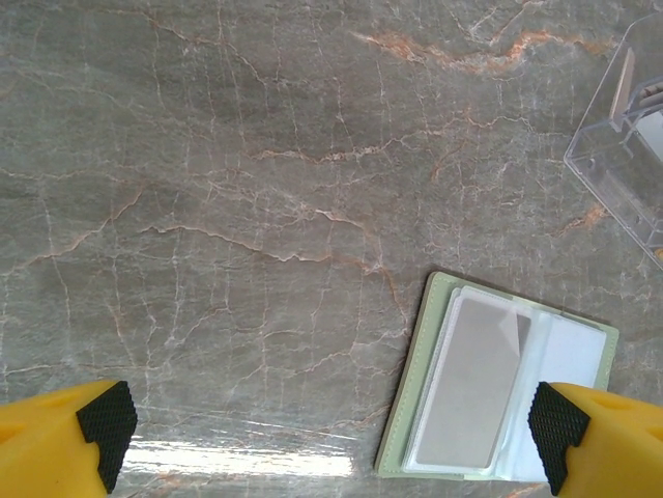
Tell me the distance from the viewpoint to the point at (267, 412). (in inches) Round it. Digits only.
7
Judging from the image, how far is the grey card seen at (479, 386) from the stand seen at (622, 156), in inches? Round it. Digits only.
6
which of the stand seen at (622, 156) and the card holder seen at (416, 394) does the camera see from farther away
stand
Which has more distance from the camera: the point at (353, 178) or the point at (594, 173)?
point at (594, 173)
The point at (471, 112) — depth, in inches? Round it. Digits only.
8
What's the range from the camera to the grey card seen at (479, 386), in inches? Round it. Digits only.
8
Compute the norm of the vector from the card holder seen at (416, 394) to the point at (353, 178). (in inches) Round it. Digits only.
4
